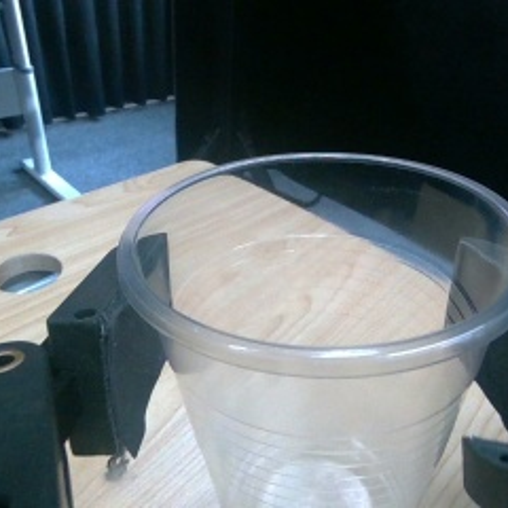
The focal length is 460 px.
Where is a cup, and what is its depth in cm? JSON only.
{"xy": [348, 259], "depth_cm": 13.6}
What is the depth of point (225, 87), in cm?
132.9
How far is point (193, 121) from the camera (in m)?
1.42
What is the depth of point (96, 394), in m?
0.07
